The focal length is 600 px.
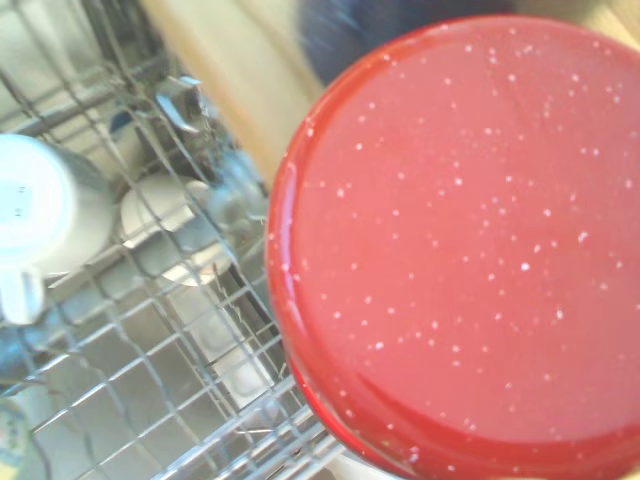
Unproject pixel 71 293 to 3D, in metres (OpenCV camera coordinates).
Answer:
(-0.193, 0.038, 0.454)

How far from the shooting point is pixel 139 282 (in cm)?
45.5

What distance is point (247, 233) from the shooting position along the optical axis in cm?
45.9

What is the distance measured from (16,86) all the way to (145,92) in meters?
0.100

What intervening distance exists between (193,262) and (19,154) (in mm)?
138

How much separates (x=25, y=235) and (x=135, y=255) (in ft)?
0.282

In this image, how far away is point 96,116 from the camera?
0.484 m

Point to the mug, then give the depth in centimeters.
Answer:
[85, 205], 41.6 centimeters

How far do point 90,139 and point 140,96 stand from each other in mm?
53

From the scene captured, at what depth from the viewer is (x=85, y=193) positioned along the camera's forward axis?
0.416m

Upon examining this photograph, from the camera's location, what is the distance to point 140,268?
0.457 meters

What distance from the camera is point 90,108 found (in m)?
0.483

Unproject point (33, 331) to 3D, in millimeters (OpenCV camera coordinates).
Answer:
(-217, 65, 444)

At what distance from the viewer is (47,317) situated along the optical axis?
447 millimetres

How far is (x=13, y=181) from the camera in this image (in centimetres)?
38.7

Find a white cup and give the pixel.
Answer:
[44, 215]

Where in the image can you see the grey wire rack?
(150,330)
